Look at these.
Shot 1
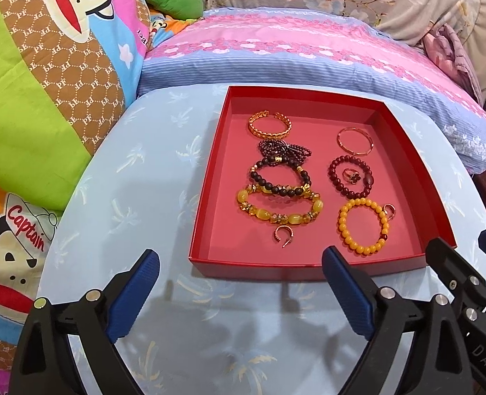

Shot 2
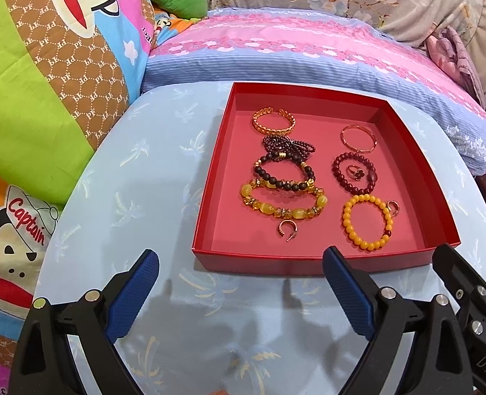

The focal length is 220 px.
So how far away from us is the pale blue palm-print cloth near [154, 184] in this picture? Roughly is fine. Roughly 0.23m.
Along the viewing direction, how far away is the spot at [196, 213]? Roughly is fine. Roughly 0.21m.
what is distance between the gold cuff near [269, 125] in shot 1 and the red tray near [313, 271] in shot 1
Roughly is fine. Roughly 0.22m.
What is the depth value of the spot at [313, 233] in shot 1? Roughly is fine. Roughly 0.20m.
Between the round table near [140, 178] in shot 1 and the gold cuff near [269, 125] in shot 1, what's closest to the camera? The round table.
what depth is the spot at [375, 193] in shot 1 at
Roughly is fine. Roughly 0.22m.
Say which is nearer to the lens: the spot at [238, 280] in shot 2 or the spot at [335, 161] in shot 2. The spot at [238, 280] in shot 2.
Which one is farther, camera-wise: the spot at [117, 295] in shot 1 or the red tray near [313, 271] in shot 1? The red tray near [313, 271] in shot 1.
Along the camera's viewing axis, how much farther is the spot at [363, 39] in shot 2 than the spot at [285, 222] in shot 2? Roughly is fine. Roughly 0.39m.
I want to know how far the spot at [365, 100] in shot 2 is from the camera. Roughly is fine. Roughly 0.27m.
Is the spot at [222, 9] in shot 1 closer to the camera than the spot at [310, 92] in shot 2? No.
